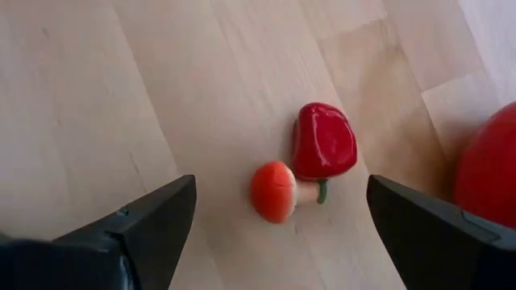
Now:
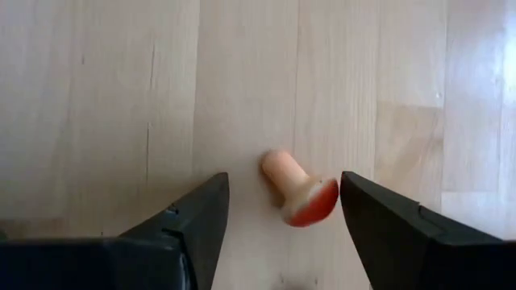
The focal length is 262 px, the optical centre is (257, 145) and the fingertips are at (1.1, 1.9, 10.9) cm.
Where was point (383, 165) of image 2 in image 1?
[348, 93]
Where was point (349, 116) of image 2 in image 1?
[295, 64]
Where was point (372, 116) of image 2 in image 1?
[317, 55]
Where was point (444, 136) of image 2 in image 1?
[400, 41]
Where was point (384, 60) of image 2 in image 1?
[308, 3]
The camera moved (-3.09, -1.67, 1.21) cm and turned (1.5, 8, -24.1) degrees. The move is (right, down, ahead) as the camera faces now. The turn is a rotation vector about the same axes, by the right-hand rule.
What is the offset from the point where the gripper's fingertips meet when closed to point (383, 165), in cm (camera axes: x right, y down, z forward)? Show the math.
Same point in image 1: (348, 93)
Lens distortion: small
With the camera's turn undone = (348, 93) rotated by (-1.5, -8, 24.1) degrees = (321, 134)
Shift in x = 321 - 383 = -62 px
Pixels from centre = 321 - 257 = 64 px
Depth = (focal length × move right - pixels from centre × move ahead) / shift = (262 × (-3.09) - 64 × 1.21) / (-62) = (-809.58 - 77.44) / (-62) = -887.02 / (-62) = 14.3 cm
Right of the camera = (x - centre x) × depth / focal length = (383 - 257) × 14.3 / 262 = 6.9 cm
Down from the camera = (y - centre y) × depth / focal length = (165 - 145) × 14.3 / 262 = 1.1 cm
Offset = (right, down, depth) - fingertips = (6.9, 1.1, 14.3) - (1.1, 1.9, 10.9) = (5.8, -0.8, 3.4) cm
Is that point where the fingertips would close? no
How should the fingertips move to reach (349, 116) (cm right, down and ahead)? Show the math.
Same point in image 1: (295, 64)
Lens distortion: small
With the camera's turn undone = (295, 64) rotated by (-1.5, -8, 24.1) degrees = (287, 87)
Shift in x = 287 - 349 = -62 px
Pixels from centre = 287 - 257 = 30 px
Depth = (focal length × move right - pixels from centre × move ahead) / shift = (262 × (-3.09) - 30 × 1.21) / (-62) = (-809.58 - 36.3) / (-62) = -845.88 / (-62) = 13.6 cm
Right of the camera = (x - centre x) × depth / focal length = (349 - 257) × 13.6 / 262 = 4.8 cm
Down from the camera = (y - centre y) × depth / focal length = (116 - 145) × 13.6 / 262 = -1.5 cm
Offset = (right, down, depth) - fingertips = (4.8, -1.5, 13.6) - (1.1, 1.9, 10.9) = (3.7, -3.4, 2.7) cm
Is that point where the fingertips would close? no
